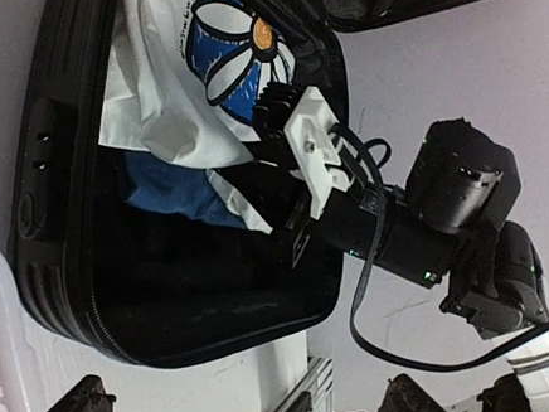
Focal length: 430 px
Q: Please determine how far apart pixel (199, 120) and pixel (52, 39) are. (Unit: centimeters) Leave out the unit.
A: 11.8
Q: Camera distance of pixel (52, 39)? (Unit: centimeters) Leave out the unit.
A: 24.2
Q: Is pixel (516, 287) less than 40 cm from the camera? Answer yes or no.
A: Yes.
